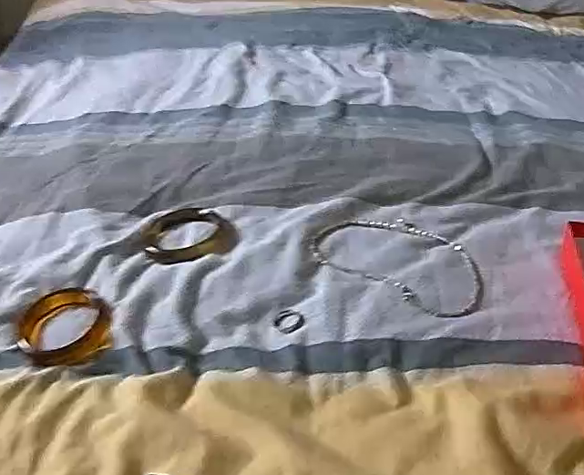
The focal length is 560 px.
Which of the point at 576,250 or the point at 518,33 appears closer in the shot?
the point at 576,250

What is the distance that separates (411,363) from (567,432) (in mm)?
112

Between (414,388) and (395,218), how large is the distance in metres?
0.20

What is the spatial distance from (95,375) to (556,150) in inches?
22.17

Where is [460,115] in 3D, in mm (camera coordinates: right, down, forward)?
(218, -168, 714)

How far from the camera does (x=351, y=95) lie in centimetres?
76.4

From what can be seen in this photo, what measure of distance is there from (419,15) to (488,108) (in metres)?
0.61

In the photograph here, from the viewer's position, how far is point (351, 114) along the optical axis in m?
0.71

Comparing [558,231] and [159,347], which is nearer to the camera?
[159,347]

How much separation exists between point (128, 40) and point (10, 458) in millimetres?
993

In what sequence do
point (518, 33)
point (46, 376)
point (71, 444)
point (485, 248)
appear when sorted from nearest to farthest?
point (71, 444) → point (46, 376) → point (485, 248) → point (518, 33)

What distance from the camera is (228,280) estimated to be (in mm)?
434

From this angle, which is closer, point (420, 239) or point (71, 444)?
point (71, 444)

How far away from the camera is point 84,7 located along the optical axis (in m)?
1.31

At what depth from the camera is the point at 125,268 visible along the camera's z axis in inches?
17.77

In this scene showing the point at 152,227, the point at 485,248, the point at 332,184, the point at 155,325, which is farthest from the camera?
the point at 332,184

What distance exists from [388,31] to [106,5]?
72.8 cm

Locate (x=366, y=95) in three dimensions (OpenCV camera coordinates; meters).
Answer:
(0.100, -0.201, 0.766)

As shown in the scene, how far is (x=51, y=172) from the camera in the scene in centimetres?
60.5

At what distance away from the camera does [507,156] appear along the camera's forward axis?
0.61 metres

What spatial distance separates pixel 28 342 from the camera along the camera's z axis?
1.264ft

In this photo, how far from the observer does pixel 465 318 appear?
390 mm

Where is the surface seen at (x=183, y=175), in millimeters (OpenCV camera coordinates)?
(-114, -67, 583)
